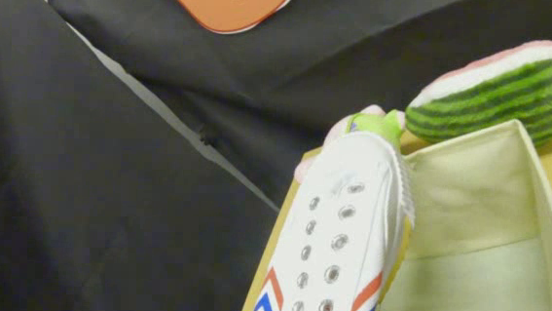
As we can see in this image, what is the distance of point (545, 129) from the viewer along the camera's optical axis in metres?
0.266

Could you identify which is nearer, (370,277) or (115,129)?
(370,277)

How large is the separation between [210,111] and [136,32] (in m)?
0.362

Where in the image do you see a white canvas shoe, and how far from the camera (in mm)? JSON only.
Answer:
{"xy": [334, 252], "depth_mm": 141}

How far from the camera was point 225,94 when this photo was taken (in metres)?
0.784

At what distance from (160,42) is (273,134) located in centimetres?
43.4

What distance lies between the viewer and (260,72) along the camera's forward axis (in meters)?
0.708

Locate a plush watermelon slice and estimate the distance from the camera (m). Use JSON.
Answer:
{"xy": [514, 91], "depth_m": 0.261}

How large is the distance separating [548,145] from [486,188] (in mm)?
221

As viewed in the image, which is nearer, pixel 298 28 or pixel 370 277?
pixel 370 277

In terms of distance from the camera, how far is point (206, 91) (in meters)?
0.799

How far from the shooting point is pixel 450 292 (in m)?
0.246

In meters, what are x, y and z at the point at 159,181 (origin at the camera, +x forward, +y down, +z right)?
(0.812, 0.070, -0.322)

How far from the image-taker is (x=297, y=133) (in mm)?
790

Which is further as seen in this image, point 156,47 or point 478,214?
point 156,47

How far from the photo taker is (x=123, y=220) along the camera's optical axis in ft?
2.384

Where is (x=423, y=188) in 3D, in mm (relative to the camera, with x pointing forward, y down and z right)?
(243, 30, 123)

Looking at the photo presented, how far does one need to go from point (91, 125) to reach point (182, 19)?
15.23 inches

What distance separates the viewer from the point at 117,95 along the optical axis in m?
0.802
